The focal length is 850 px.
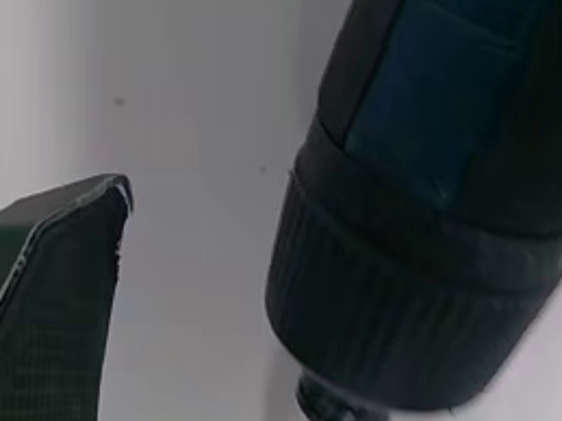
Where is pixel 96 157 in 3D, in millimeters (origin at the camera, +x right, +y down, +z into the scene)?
(-33, -10, 155)

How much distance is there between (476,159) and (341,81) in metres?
0.021

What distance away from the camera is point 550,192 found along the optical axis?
3.86 inches

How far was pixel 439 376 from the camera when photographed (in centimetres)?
11.4

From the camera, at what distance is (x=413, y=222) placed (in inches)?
4.07

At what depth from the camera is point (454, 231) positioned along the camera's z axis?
10.2cm

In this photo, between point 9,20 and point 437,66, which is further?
point 9,20

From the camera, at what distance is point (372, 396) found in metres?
0.117

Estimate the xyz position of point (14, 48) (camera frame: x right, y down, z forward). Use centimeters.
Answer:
(-4.7, -2.9, 15.3)

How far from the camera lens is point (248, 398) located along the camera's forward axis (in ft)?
0.507

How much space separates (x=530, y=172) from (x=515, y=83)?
11 mm

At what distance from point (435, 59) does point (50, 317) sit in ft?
0.163

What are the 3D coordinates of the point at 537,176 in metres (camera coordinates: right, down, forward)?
(0.030, -0.004, 0.097)

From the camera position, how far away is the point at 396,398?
117mm

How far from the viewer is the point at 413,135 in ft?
0.328

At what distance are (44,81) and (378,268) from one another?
77 millimetres

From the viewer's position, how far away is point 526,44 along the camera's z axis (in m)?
0.090

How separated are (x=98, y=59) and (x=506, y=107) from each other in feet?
0.263
